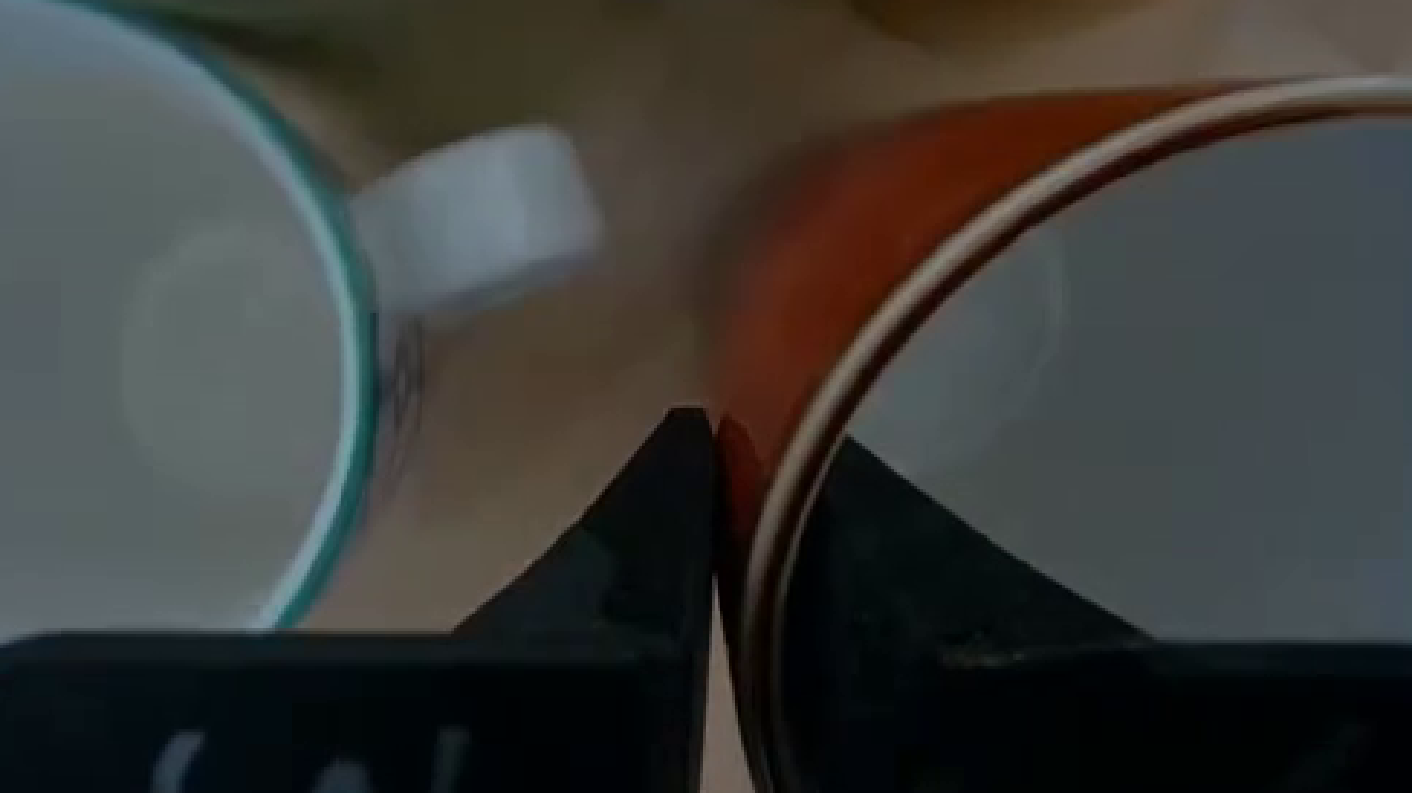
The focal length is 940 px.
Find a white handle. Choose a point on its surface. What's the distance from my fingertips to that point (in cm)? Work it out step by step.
Where the fingertips would meet: at (755, 466), depth ≈ 11.0 cm
White handle: at (478, 224), depth ≈ 10.8 cm
Forward = object depth − fingertip depth = 10.8 − 11.0 = -0.2 cm
Right of the fingertips ≈ -3.2 cm
Down from the fingertips ≈ -2.8 cm
Straight-line distance = √(forward² + right² + down²) = √((-0.2)² + (-3.2)² + (-2.8)²) = 4.3 cm
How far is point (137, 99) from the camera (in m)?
0.104
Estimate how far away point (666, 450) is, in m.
0.094
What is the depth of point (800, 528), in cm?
8.5
